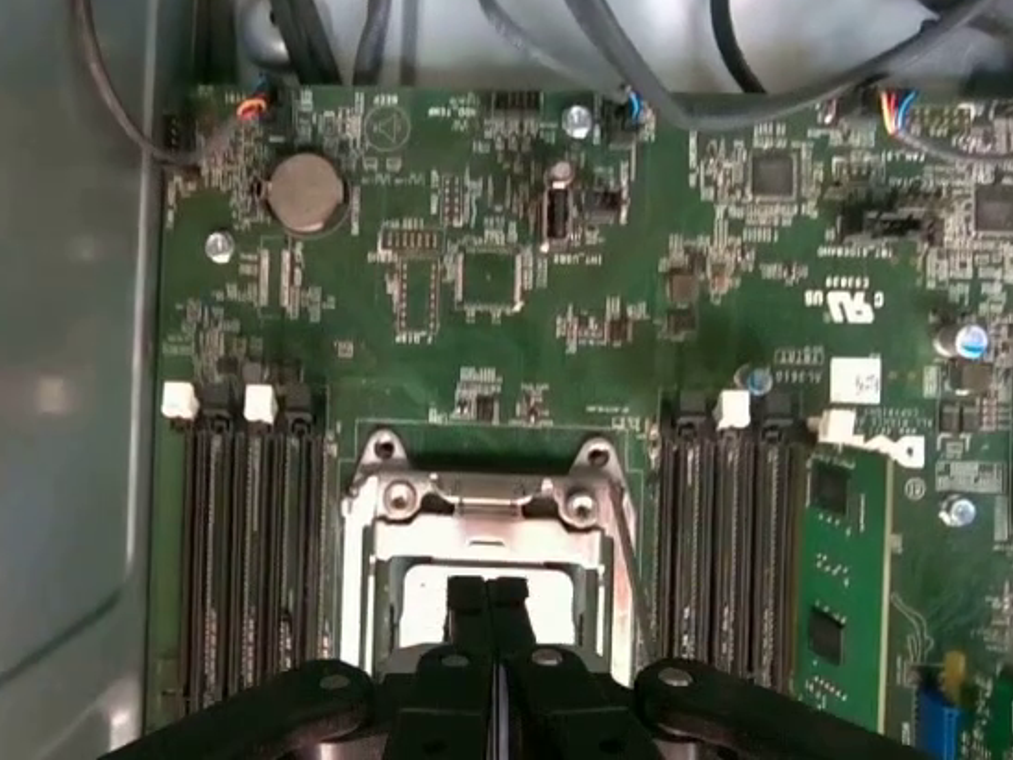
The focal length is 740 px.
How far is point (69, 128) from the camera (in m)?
0.157
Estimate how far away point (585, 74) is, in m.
0.205
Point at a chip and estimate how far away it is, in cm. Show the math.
Location: (995, 200)
Endpoints: (997, 183), (997, 232)
Size in pixels = 232 - 183 = 49 px
True size: about 1.3 cm
Distance = focal length * true size / size in pixels = 740 * 1.3 / 49 = 19.6 cm
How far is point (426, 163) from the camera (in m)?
0.196
